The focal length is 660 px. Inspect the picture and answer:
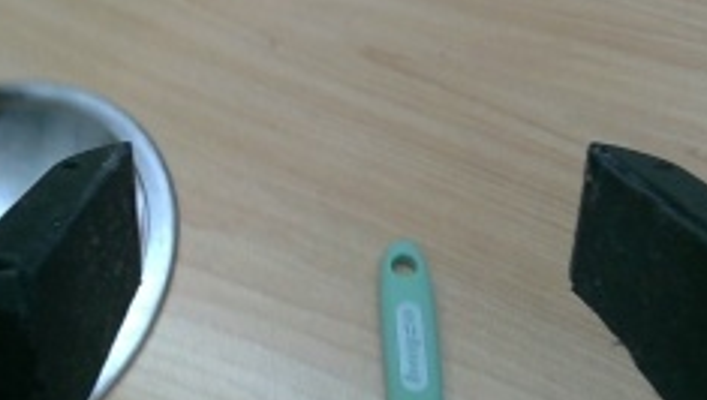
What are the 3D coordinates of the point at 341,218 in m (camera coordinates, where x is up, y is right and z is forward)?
(-0.005, -0.004, 0.212)

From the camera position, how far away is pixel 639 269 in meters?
0.086

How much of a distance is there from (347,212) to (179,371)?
0.070 metres

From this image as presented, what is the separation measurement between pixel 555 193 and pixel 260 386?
0.109 metres

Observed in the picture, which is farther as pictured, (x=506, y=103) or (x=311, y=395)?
(x=506, y=103)

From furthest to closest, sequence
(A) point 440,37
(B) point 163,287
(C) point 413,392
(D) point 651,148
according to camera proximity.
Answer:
(A) point 440,37
(D) point 651,148
(B) point 163,287
(C) point 413,392

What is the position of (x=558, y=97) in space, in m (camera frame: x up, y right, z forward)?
(0.037, 0.072, 0.235)

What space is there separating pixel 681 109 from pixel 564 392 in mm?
111

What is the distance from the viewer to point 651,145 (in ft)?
0.733

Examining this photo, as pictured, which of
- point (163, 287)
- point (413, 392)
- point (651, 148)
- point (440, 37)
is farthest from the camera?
point (440, 37)

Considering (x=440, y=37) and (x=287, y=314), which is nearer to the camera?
(x=287, y=314)

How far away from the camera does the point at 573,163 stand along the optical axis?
0.220 metres

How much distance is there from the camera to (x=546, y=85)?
239mm

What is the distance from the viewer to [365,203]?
214 mm

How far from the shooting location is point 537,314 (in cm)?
19.4

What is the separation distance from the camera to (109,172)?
87 mm

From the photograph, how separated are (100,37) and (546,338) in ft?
0.660

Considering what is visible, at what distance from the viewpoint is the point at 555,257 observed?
0.203 m

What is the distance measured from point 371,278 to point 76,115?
0.123 m

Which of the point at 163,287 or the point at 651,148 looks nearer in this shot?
the point at 163,287

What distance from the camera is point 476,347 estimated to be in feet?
0.621

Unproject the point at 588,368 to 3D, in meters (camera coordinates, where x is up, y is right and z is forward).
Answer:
(-0.045, 0.063, 0.186)
